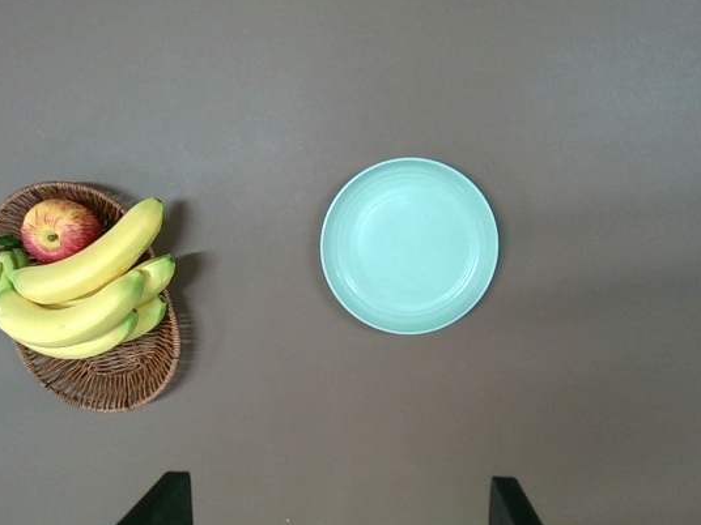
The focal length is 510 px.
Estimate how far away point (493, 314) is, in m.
0.61
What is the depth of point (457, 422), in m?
0.65
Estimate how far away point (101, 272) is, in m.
0.53
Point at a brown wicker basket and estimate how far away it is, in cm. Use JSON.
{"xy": [117, 380], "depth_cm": 63.8}
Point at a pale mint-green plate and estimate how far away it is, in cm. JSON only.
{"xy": [411, 243], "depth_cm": 58.9}
